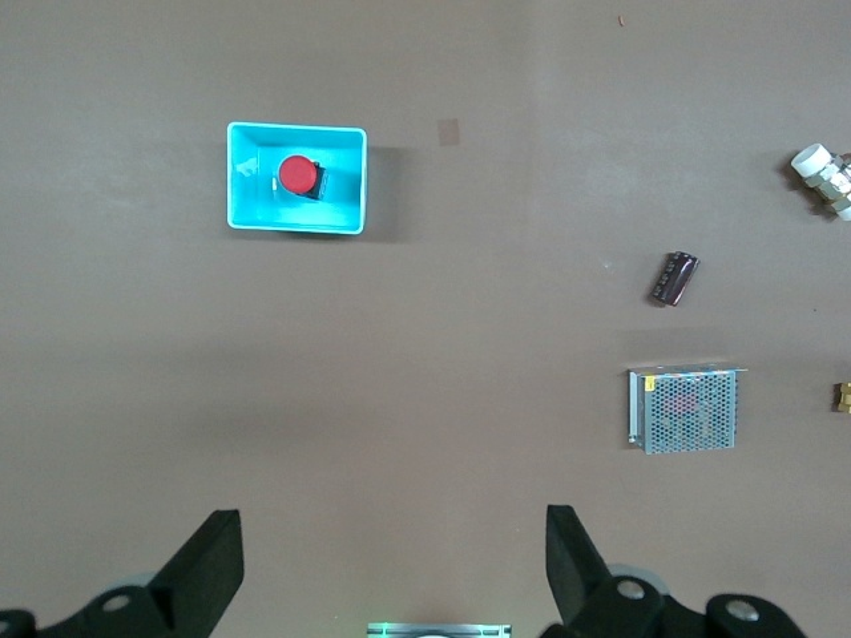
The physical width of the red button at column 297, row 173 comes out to 3.8 centimeters.
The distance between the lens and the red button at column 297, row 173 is 52.3 centimeters.
